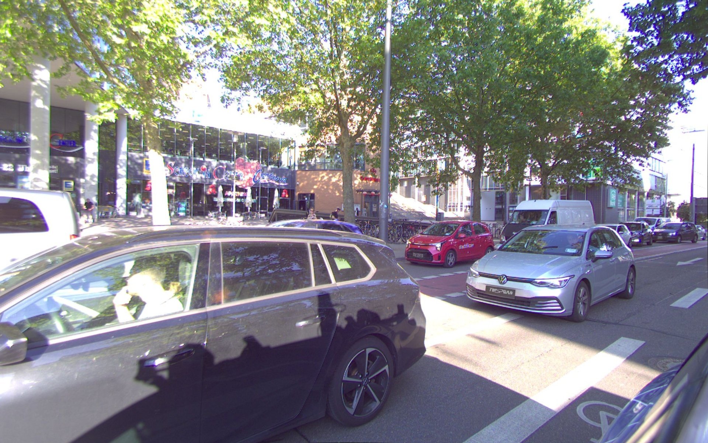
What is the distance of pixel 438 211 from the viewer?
6150 cm

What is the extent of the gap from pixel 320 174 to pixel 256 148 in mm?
8152

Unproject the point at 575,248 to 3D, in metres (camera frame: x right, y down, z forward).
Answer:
(3.80, 0.51, 6.16)

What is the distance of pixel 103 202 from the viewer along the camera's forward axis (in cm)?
3416

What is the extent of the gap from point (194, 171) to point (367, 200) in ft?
65.6

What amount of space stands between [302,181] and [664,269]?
38605 millimetres

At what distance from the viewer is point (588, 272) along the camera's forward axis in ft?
18.5

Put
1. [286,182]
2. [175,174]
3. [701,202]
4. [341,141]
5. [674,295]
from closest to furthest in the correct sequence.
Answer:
[674,295] < [341,141] < [175,174] < [286,182] < [701,202]

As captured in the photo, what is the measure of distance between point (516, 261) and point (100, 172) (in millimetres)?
37873

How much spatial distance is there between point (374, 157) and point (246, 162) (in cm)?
2800

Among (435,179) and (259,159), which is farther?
(259,159)

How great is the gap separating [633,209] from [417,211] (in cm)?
3836

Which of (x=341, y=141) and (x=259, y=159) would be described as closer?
(x=341, y=141)

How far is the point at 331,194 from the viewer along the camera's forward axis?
45089 millimetres

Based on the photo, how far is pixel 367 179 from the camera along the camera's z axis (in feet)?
150

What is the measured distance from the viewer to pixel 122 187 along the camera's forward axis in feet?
112

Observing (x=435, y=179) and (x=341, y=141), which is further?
(x=435, y=179)

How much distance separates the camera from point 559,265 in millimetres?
5515

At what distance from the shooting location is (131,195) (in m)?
35.6

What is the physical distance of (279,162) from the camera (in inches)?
1782

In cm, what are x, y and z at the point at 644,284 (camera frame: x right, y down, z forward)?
(703, 153, 870)

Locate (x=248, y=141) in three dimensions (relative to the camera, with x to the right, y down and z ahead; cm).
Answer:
(-1343, -973, 4891)

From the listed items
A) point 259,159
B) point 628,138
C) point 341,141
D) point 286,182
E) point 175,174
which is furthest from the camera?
point 286,182
